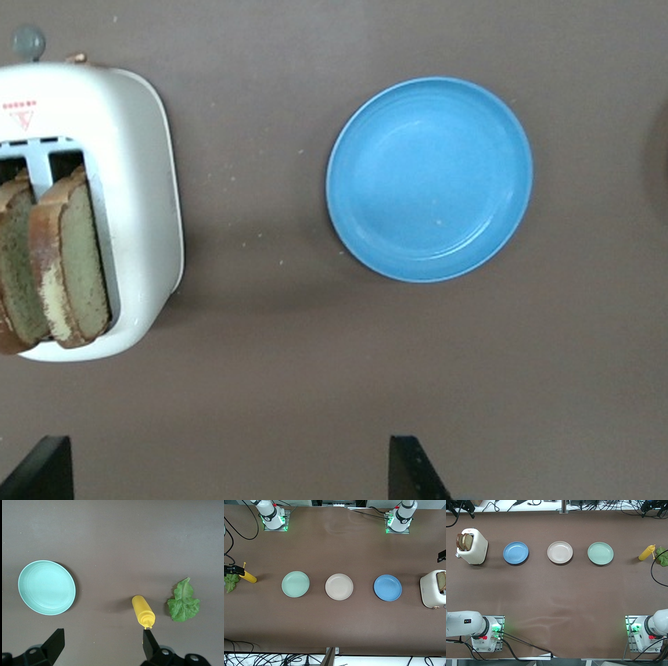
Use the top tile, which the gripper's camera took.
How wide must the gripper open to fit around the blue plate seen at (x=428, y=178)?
20.0 cm
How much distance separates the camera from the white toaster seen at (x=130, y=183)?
38.9 cm
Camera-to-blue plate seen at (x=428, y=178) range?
53.3 cm
